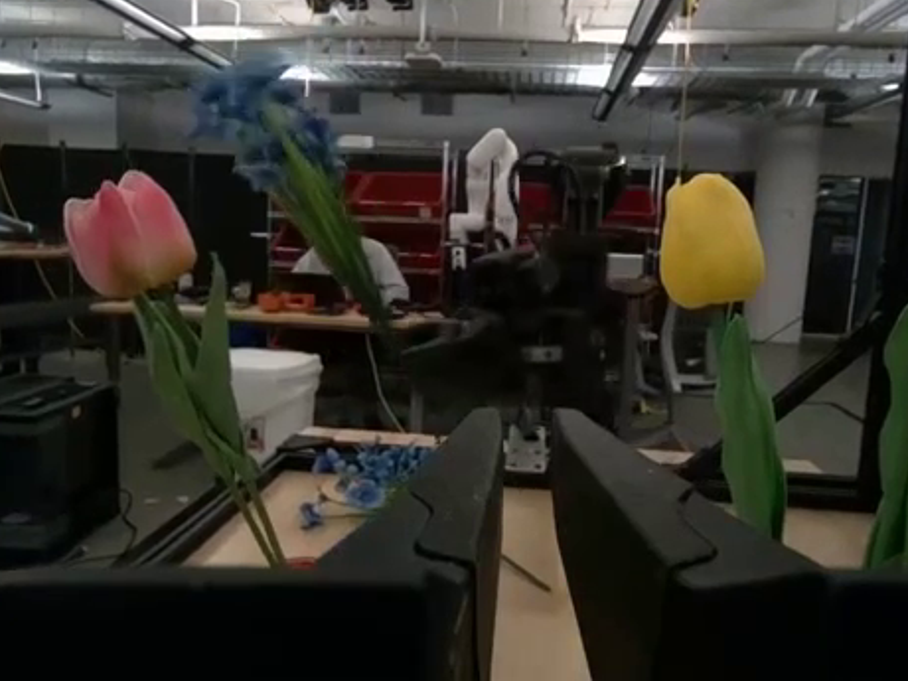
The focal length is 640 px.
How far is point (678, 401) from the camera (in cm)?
333.3
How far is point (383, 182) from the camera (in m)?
3.55
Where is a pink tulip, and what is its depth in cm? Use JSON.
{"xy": [131, 245], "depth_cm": 26.1}
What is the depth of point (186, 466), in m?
2.88
